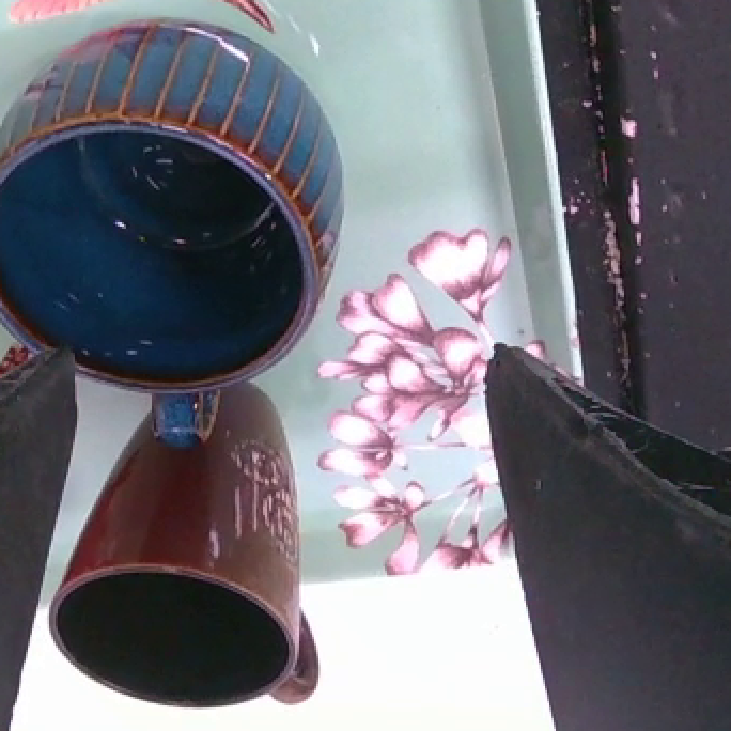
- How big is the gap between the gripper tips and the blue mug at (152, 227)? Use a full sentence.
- The distance separating the blue mug at (152, 227) from the fingertips is 10.8 centimeters.
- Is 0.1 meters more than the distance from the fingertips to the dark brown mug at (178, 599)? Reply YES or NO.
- NO.
